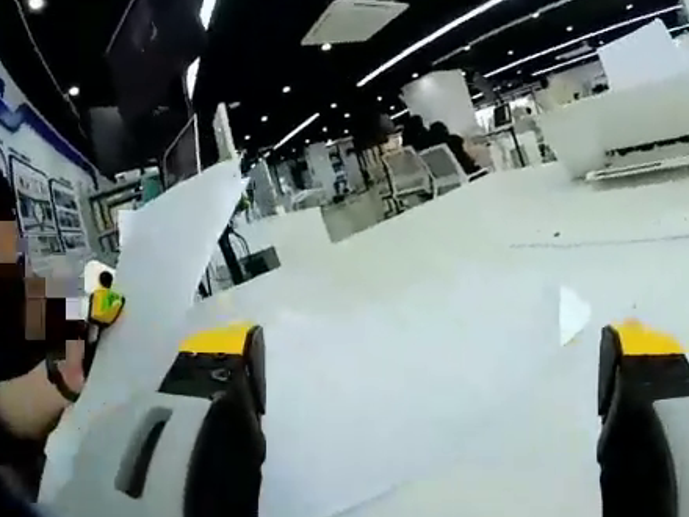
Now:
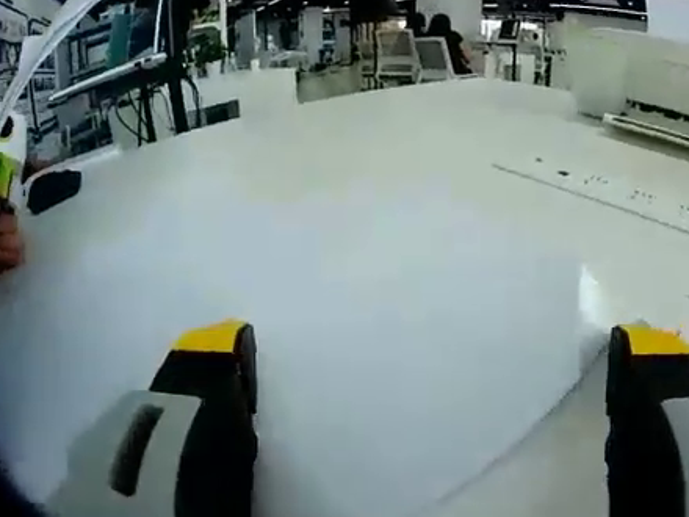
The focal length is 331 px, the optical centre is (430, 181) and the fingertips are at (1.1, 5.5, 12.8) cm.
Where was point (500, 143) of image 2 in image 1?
[507, 228]
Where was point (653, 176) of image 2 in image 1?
[639, 206]
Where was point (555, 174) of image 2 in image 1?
[551, 237]
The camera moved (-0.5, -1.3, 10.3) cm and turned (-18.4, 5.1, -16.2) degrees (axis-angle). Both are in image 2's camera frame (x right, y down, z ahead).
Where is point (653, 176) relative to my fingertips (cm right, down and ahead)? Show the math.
Same point in image 1: (639, 206)
Lens distortion: too large to triangulate
Depth by eye ≈ 26.4 cm
Right of the camera ≈ 21.3 cm
Down from the camera ≈ -0.5 cm
From the fingertips = (right, down, depth) − fingertips = (21.3, -0.5, 26.4) − (1.1, 5.5, 12.8) = (20.2, -6.0, 13.6) cm
Between the fingers? no
